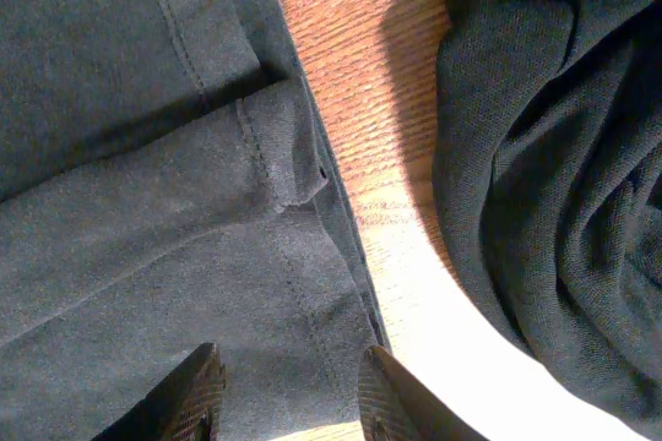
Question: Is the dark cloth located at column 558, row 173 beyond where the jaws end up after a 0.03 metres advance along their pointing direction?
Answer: Yes.

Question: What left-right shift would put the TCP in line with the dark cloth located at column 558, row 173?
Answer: 3.4 inches right.

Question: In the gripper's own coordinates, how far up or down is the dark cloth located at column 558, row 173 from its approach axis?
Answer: 1.3 inches up.

